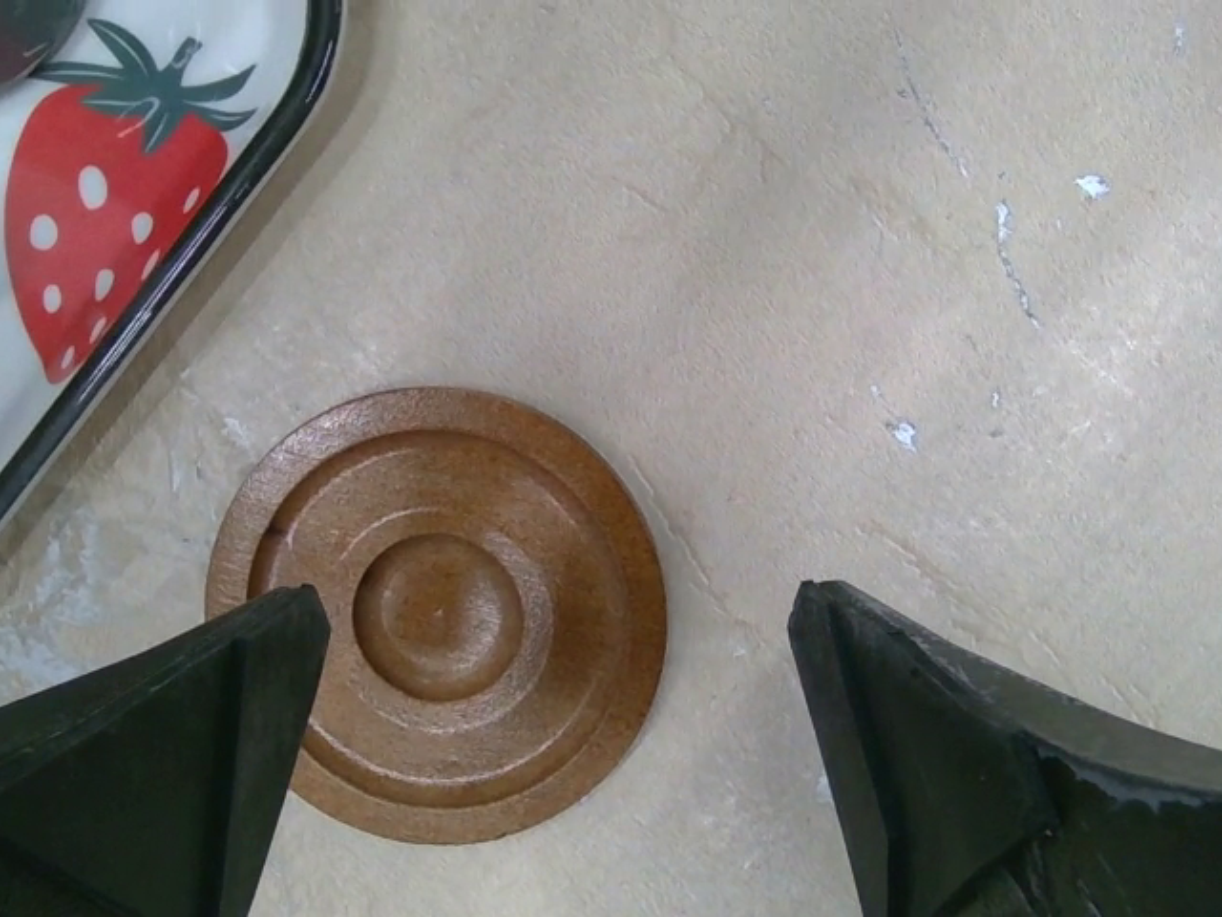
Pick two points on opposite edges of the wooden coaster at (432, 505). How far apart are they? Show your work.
Actual size: about 10.8 cm
Edges: (346, 405), (549, 816)
Apparent size = sqrt((549 - 346)^2 + (816 - 405)^2) = 458 px
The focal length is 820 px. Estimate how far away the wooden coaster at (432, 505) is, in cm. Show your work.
Depth = focal length * actual size / apparent size = 820 * 10.8 / 458 = 19.3 cm
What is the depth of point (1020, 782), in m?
0.075
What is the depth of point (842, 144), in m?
0.191
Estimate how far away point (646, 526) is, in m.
0.195
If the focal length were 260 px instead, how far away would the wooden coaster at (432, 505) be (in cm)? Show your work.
Depth = focal length * actual size / apparent size = 260 * 10.8 / 458 = 6.1 cm
